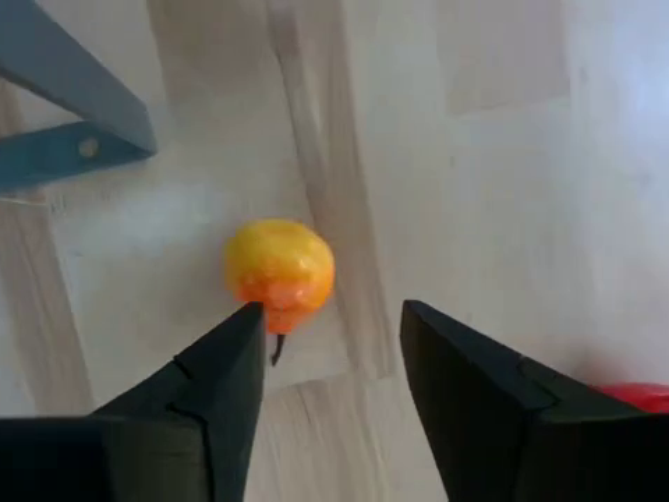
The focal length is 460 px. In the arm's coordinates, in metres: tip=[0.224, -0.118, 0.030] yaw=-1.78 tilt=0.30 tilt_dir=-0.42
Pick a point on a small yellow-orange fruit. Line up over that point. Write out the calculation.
Small yellow-orange fruit: pixel (279, 268)
Going straight down, the gripper lands at: (329, 303)
Gap right in the picture ~ -0.015 m
Gap up in the picture ~ 0.011 m
Picture right, in the arm's axes = (cos(yaw), sin(yaw)) = (cos(-1.78), sin(-1.78)) = (-0.208, -0.978)
Picture up, in the arm's axes = (-sin(yaw), cos(yaw)) = (0.978, -0.208)
Move = gap right * picture right + gap up * picture up = -0.015 * (-0.208, -0.978) + 0.011 * (0.978, -0.208) = (0.014, 0.012) m
Target = tip + move = (0.224, -0.118) + (0.014, 0.012) = (0.238, -0.106) m
Distance to move = sqrt(0.014**2 + 0.012**2) = 0.018 m
Already lined up (within 0.02 m)? 0.018 < 0.02, so yes
